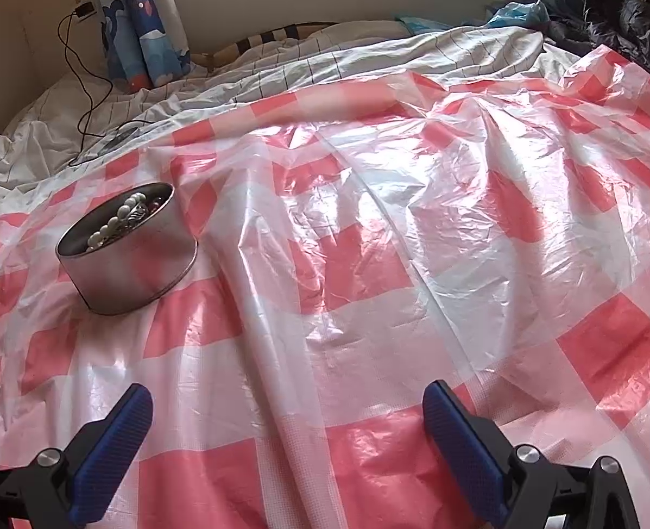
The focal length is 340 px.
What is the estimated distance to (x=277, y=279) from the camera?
0.163 metres

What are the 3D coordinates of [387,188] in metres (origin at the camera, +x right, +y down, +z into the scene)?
(0.041, -0.049, 0.211)

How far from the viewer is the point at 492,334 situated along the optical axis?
0.124 metres

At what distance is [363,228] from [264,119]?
269 mm

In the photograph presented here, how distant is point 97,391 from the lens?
5.18 inches

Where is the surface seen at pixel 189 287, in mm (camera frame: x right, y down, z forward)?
(-80, 13, 187)

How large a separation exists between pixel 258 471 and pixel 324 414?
0.032m

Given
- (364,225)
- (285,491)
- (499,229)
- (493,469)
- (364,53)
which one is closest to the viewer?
(493,469)

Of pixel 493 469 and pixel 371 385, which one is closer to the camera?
pixel 493 469

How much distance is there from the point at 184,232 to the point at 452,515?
0.214 metres

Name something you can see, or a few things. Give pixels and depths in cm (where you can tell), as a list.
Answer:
- dark jacket [639,16]
- sheet [396,255]: 16.5 cm
- tin [127,260]: 17.3 cm
- white beads [120,216]: 19.3 cm

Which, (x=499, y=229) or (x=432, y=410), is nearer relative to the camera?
(x=432, y=410)

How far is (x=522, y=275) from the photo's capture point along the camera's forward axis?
0.142 meters

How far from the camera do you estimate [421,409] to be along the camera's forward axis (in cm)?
11.0

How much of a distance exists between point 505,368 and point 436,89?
1.389 ft

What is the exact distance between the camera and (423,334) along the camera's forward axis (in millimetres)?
131

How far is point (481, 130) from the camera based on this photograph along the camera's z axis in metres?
0.250

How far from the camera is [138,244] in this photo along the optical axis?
0.174m
